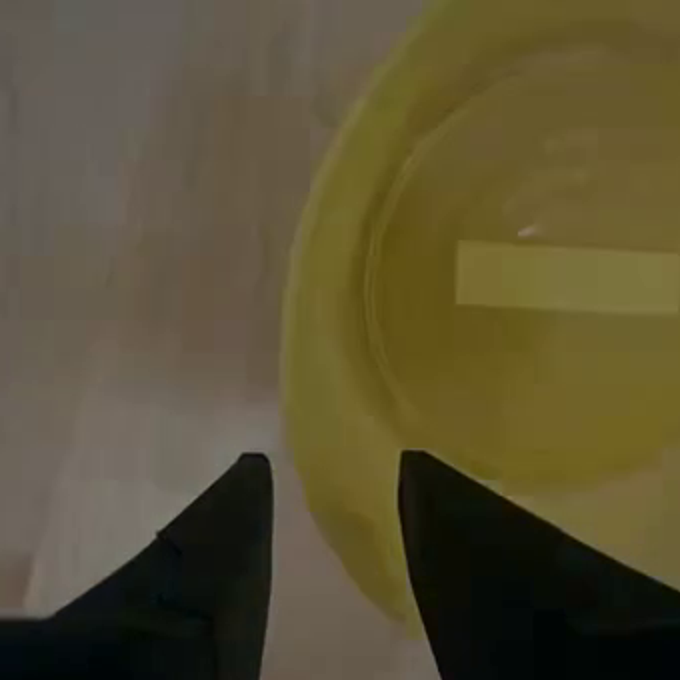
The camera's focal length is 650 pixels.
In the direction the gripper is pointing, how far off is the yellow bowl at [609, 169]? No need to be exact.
About 3 cm, forward only.

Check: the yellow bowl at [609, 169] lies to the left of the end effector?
no

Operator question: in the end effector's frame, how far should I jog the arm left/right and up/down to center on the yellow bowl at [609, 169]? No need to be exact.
Move the gripper 5 cm to the right and 5 cm up.

